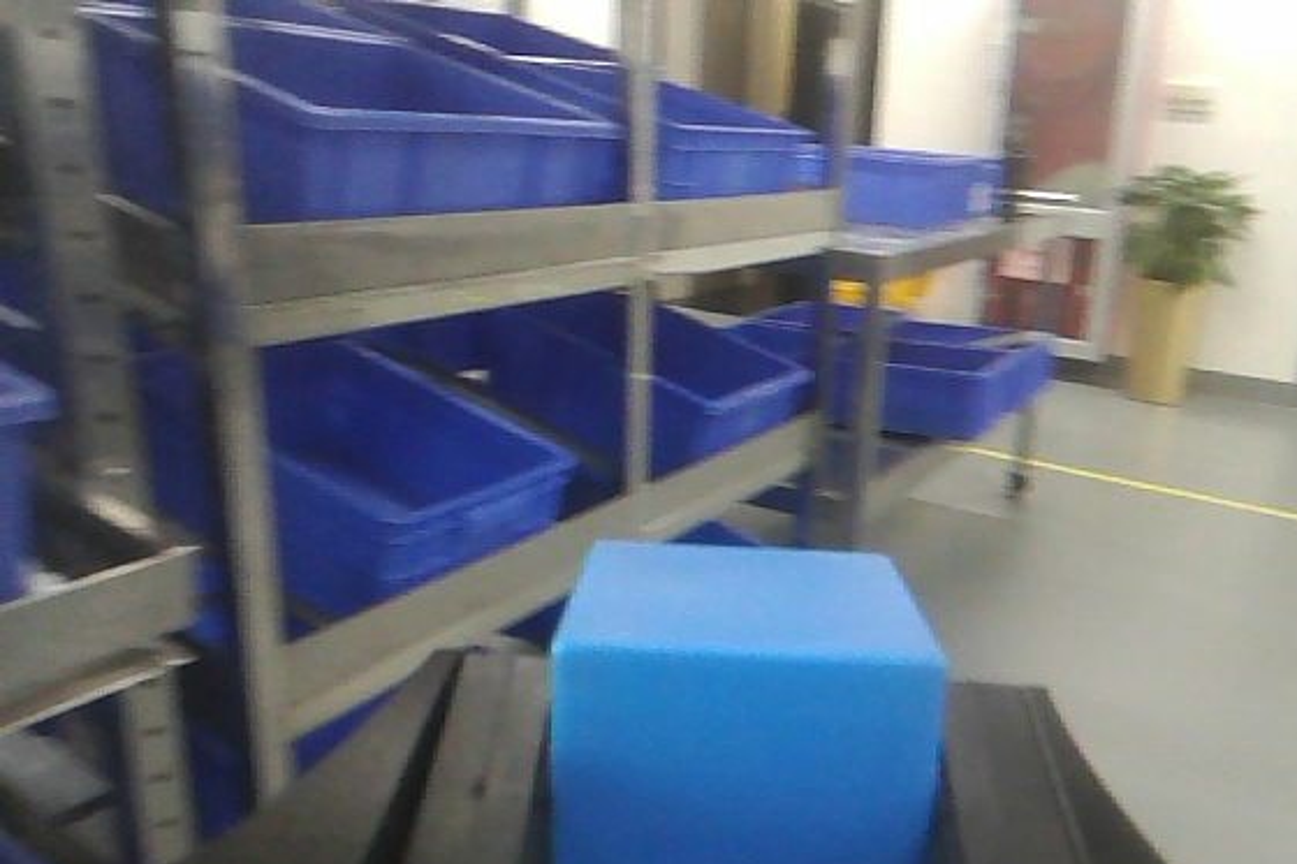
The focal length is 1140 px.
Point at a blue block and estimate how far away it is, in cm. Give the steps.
Position in the image: (749, 696)
Edge pixels: (554, 765), (936, 779)
Apparent span = sqrt((936 - 554)^2 + (779 - 765)^2) = 382 px
Physical span: about 3.3 cm
Distance = focal length * physical span / apparent span = 1140 * 3.3 / 382 = 9.8 cm
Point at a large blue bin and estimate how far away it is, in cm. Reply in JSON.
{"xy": [362, 126], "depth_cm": 112.7}
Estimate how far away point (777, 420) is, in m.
2.098
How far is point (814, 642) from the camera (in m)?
0.096
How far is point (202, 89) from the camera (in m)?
1.001
